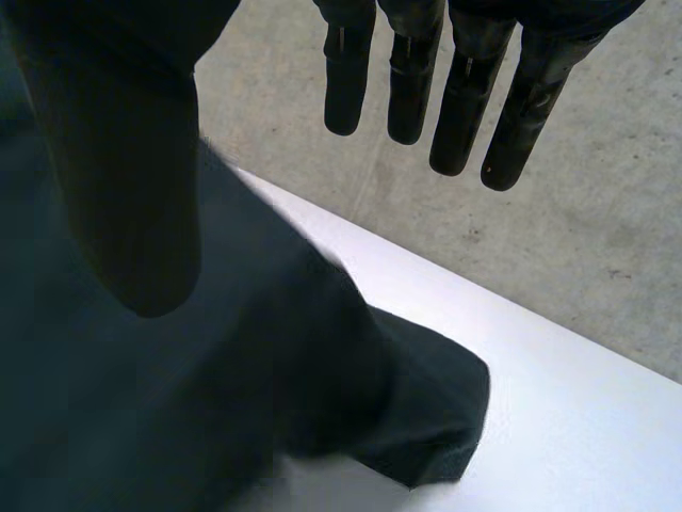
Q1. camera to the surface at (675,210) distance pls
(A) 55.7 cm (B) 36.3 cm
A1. (A) 55.7 cm

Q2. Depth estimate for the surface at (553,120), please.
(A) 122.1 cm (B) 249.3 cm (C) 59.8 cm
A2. (C) 59.8 cm

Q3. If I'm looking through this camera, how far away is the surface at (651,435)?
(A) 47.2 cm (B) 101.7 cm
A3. (A) 47.2 cm

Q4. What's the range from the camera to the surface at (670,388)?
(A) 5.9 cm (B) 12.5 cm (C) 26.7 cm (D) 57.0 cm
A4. (D) 57.0 cm

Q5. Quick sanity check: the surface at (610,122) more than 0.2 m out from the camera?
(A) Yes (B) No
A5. (A) Yes

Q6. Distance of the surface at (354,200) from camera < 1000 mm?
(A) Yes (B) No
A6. (A) Yes

